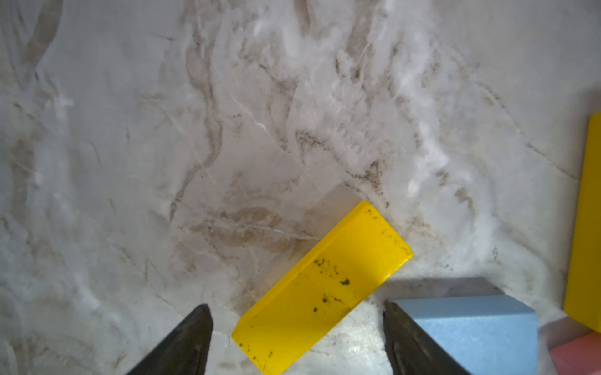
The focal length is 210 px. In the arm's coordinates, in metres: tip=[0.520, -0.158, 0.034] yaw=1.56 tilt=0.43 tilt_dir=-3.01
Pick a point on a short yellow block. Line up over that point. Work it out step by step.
Short yellow block: at (325, 282)
Spot straight below the gripper: (297, 308)
Error right in the image ≈ 0.013 m
Error up in the image ≈ 0.013 m
Image right, in the arm's axes = (cos(yaw), sin(yaw)) = (cos(1.56), sin(1.56)) = (0.011, 1.000)
Image up, in the arm's axes = (-sin(yaw), cos(yaw)) = (-1.000, 0.011)
Move = error right × image right + error up × image up = 0.013 × (0.011, 1.000) + 0.013 × (-1.000, 0.011) = (-0.013, 0.013) m
Goal = tip + move = (0.520, -0.158) + (-0.013, 0.013) = (0.507, -0.145) m
Length of the move = √((-0.013)² + 0.013²) = 0.018 m
Lined up before moving (within 0.02 m)? 0.018 < 0.02, so yes
